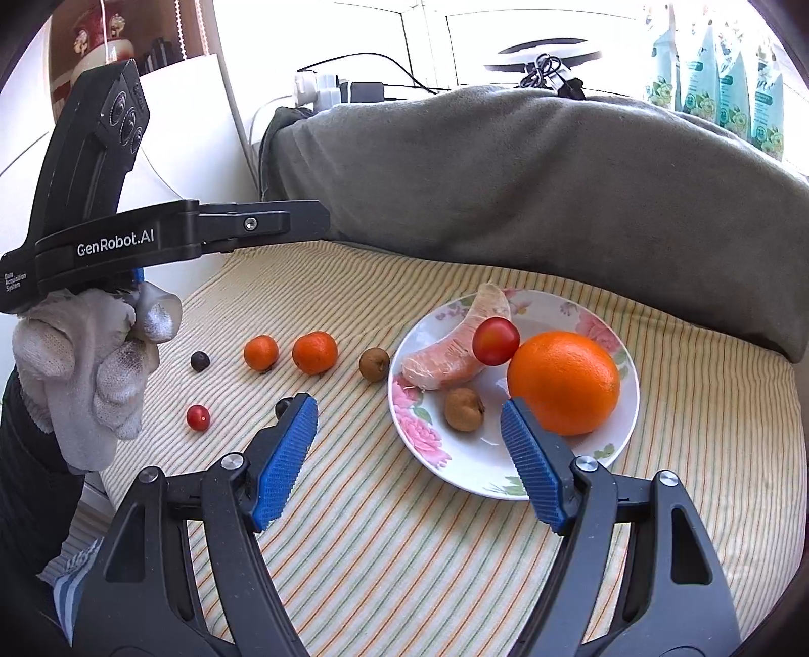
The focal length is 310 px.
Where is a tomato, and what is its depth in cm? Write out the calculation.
Location: (496, 340)
Edges: (477, 359), (513, 324)
Size in pixels = sqrt((513 - 477)^2 + (359 - 324)^2) = 50 px
Physical size ≈ 3.4 cm
Depth = focal length * physical size / size in pixels = 310 * 3.4 / 50 = 21.1 cm
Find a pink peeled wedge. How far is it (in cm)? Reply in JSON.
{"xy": [455, 349], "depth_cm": 22.2}
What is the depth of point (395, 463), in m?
0.20
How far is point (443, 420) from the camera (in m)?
0.20
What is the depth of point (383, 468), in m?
0.19
